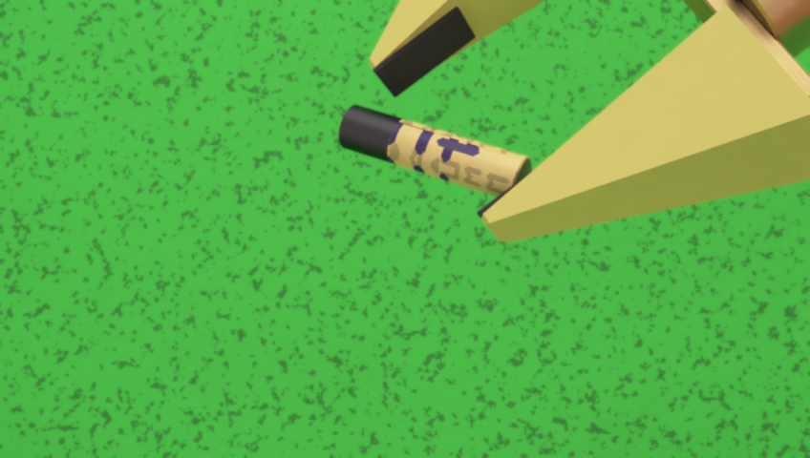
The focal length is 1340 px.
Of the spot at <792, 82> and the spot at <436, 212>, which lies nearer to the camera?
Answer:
The spot at <792, 82>.
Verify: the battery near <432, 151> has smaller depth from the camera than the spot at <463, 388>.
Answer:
Yes.
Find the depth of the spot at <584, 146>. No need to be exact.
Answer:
279 mm, roughly.
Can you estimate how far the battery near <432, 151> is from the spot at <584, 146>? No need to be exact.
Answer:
Estimated: 36 mm.
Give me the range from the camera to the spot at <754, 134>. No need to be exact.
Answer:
The depth is 264 mm.
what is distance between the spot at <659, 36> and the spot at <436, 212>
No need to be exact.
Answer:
roughly 109 mm
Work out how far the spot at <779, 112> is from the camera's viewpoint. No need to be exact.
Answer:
Estimated at 262 mm.
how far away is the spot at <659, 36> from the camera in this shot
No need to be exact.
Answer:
Roughly 514 mm from the viewpoint.
